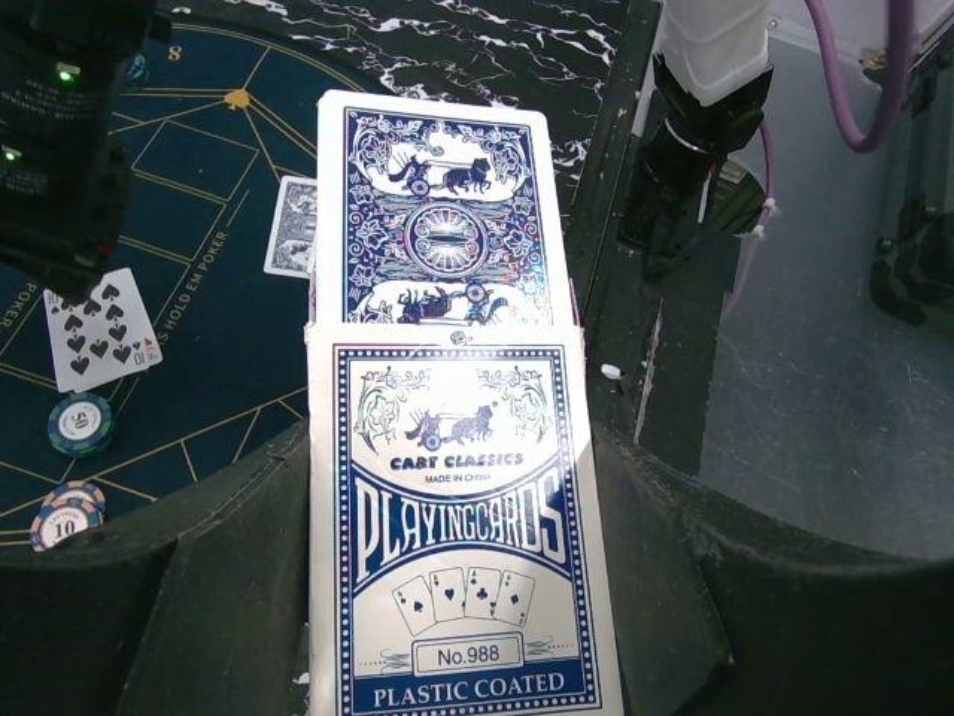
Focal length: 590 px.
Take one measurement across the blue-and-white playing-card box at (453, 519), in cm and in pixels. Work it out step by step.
Physical span ≈ 4.1 cm
Edges: (312, 521), (598, 518)
Span in the image = √((598 - 312)² + (521 - 518)²) = 286 px
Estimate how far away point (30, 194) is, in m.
0.269
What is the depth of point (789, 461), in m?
0.480
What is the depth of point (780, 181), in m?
0.595
